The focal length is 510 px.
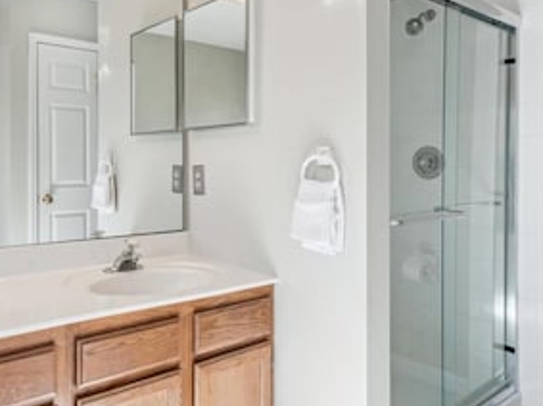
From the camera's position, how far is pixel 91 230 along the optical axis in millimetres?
1970

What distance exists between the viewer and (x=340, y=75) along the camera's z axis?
1640 millimetres

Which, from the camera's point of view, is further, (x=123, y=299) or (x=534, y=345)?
(x=534, y=345)

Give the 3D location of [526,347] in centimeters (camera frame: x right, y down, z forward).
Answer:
(118, 66, 268)

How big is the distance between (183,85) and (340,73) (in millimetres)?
796

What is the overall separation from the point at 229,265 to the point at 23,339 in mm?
938

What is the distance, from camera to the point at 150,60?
2.10 metres

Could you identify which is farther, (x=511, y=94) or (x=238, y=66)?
(x=511, y=94)

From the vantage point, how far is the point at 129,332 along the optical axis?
1499 mm

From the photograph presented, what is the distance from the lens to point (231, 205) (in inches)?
82.0

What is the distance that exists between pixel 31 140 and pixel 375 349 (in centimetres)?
139

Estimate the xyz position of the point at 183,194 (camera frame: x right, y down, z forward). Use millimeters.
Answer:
(-414, -50, 2289)

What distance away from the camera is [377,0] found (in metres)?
1.59

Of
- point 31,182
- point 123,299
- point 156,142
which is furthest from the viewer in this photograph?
point 156,142

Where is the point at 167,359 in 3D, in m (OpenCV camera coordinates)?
(-0.33, 0.47, 1.61)

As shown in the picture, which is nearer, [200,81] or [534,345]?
[200,81]

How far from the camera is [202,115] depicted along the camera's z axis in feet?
6.84

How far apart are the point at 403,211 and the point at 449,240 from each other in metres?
0.42

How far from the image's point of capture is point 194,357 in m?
1.68

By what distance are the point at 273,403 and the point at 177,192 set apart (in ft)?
3.06

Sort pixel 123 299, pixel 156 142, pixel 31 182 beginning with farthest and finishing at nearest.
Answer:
pixel 156 142, pixel 31 182, pixel 123 299

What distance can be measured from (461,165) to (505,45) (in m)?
0.66

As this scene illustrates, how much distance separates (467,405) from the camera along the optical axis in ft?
8.25
